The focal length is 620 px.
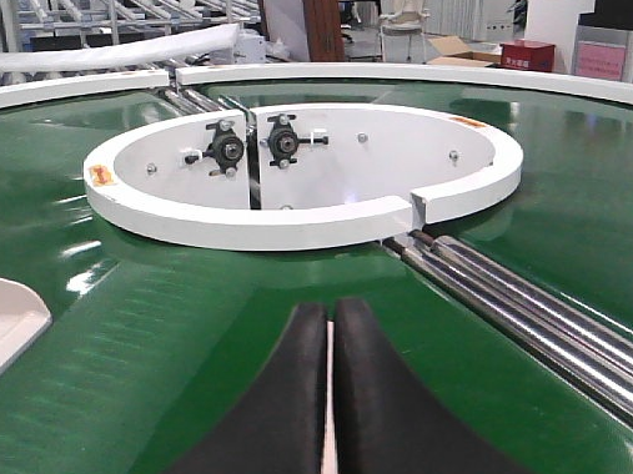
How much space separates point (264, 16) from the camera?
98.79 inches

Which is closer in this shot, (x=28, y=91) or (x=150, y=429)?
(x=150, y=429)

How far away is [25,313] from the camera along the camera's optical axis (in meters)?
0.563

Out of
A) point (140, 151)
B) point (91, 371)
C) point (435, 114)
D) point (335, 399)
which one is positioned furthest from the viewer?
point (435, 114)

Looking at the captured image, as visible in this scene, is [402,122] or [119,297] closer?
[119,297]

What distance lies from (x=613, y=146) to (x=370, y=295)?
0.692m

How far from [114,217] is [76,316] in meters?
0.193

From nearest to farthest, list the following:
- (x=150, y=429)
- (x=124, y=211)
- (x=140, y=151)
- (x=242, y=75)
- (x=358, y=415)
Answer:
(x=358, y=415) → (x=150, y=429) → (x=124, y=211) → (x=140, y=151) → (x=242, y=75)

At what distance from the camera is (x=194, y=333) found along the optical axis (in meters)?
0.544

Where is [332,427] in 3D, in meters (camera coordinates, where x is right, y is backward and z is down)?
(0.003, -0.115, 0.034)

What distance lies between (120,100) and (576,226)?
110.2 centimetres

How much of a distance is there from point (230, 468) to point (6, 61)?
2.324 meters

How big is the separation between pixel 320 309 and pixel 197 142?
1005 mm

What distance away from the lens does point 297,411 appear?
0.085m

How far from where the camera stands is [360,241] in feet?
2.256

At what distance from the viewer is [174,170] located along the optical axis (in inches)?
42.03

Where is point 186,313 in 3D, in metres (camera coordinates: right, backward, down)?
(-0.118, -0.573, 0.070)

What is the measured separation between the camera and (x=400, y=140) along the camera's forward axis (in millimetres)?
1163

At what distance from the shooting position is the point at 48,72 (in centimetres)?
204.8

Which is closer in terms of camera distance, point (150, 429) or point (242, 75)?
point (150, 429)

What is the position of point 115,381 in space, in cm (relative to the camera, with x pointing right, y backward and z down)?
(-15.4, -48.8, 11.0)

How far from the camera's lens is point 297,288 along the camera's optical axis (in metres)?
0.610

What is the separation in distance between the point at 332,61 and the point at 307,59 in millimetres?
92
